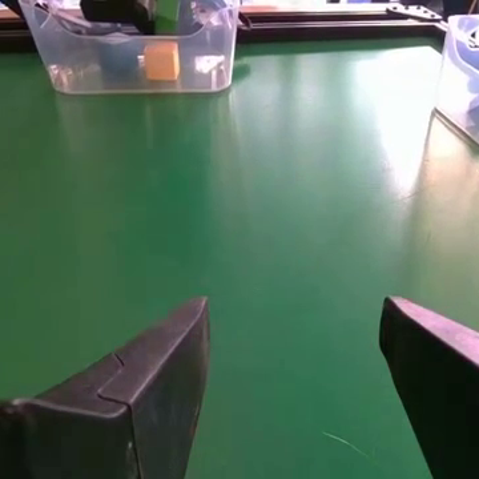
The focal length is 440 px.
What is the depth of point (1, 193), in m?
0.313
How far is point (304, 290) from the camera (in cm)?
25.9
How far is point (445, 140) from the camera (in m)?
0.410
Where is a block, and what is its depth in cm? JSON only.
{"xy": [162, 51], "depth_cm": 42.1}
